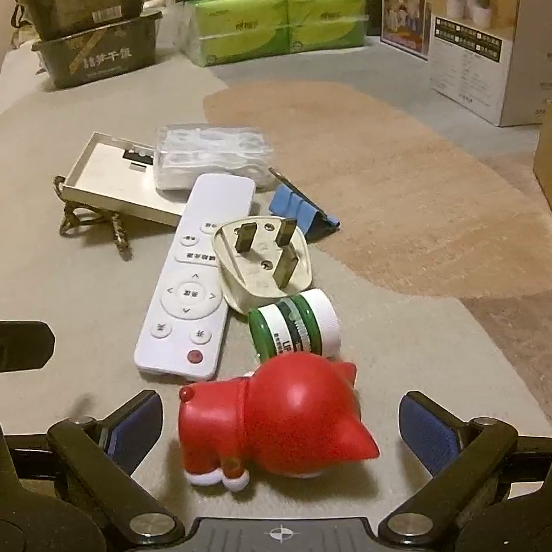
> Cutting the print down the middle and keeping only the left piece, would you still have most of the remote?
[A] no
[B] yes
[B]
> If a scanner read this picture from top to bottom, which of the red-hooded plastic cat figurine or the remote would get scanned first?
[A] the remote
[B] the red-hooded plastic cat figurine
[A]
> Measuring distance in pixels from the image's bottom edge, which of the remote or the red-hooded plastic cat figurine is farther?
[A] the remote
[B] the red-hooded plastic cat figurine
[A]
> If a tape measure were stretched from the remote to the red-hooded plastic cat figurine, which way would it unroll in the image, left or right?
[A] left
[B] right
[B]
